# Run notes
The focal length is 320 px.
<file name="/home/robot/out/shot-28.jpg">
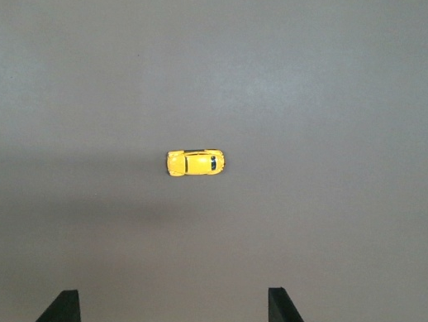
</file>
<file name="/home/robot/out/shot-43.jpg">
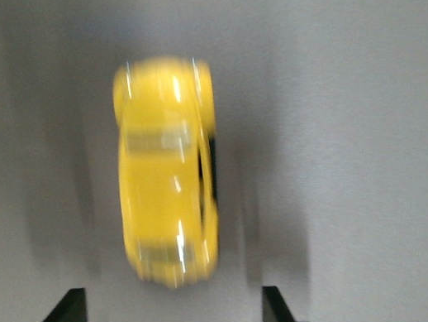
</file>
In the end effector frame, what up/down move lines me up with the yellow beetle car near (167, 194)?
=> up by 5.6cm
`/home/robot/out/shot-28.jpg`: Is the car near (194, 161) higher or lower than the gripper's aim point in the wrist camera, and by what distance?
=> up by 3.8cm
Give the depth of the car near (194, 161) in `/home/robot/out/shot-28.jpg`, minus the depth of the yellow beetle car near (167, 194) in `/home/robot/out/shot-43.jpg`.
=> 44.6cm
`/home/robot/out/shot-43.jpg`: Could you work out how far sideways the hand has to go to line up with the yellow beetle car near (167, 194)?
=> left by 0.1cm
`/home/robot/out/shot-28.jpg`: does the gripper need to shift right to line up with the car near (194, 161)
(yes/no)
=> yes
